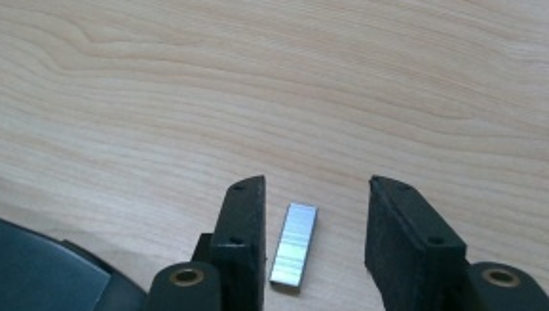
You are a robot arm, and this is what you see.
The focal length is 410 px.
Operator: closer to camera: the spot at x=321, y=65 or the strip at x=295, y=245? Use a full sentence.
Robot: Comparing the spot at x=321, y=65 with the strip at x=295, y=245, the nearer to the camera is the strip at x=295, y=245.
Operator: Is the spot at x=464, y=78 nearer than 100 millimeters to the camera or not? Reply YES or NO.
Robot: NO.
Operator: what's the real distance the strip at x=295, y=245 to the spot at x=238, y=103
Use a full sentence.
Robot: Going straight from the strip at x=295, y=245 to the spot at x=238, y=103 covers 90 millimeters.
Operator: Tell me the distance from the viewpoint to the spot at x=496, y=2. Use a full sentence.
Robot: The camera's distance to the spot at x=496, y=2 comes out to 247 millimeters.
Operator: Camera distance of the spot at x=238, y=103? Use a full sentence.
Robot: The distance between the lens and the spot at x=238, y=103 is 222 millimeters.
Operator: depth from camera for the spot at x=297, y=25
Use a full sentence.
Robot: Looking through the camera, the spot at x=297, y=25 is about 251 millimeters away.
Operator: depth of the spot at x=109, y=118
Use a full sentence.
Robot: The spot at x=109, y=118 is at a depth of 225 millimeters.
